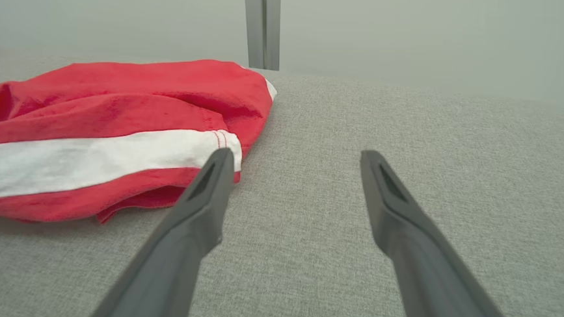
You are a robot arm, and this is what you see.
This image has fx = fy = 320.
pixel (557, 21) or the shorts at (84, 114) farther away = pixel (557, 21)
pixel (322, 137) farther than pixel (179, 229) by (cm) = 23.2
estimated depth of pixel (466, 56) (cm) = 66.6
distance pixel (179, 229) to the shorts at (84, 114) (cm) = 18.7
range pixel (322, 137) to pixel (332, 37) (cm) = 46.9
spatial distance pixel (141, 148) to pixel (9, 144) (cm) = 8.0
